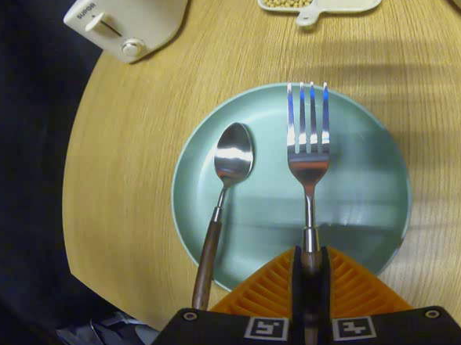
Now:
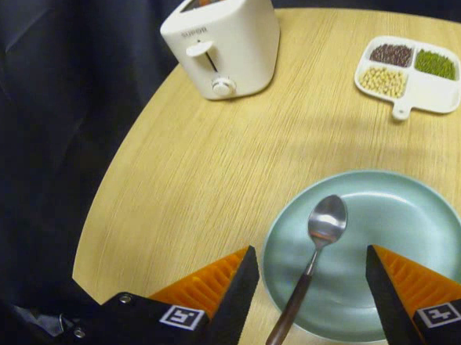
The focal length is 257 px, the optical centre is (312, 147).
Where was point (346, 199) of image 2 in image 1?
[250, 125]
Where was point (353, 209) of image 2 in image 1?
[259, 135]
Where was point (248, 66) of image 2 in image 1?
[150, 21]
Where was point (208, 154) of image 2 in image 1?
[133, 115]
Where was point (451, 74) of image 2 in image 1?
out of view
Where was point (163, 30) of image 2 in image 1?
[65, 19]
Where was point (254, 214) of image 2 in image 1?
[173, 163]
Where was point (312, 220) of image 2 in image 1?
[217, 157]
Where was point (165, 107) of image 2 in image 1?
[99, 84]
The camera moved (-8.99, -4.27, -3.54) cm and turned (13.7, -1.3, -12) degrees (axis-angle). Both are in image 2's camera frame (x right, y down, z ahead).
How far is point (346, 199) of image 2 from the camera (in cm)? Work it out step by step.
In image 1: (250, 125)
Lens distortion: too large to triangulate
Depth ≈ 27.8 cm
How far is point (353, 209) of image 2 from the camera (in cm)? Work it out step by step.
In image 1: (259, 135)
Lens distortion: too large to triangulate
Depth ≈ 27.3 cm
